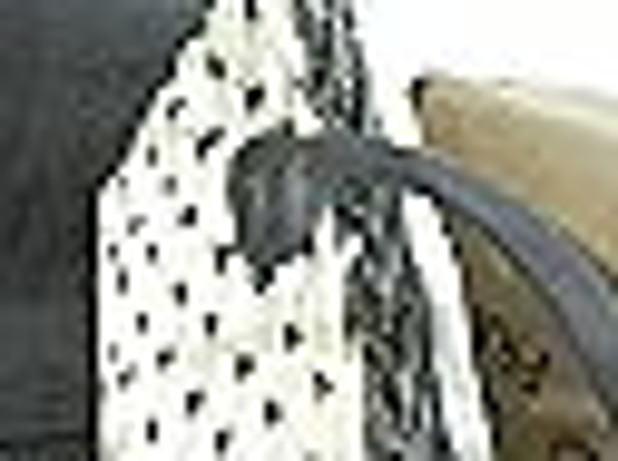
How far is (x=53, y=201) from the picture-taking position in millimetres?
827

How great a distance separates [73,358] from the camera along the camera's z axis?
0.82m

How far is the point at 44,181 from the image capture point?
824 mm

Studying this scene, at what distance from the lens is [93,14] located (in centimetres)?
85.1

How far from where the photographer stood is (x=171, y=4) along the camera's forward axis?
0.88 m

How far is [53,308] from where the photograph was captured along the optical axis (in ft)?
2.70

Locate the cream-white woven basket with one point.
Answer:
(191, 387)

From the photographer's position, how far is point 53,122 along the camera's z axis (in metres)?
0.83

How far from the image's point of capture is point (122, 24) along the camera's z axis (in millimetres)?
860
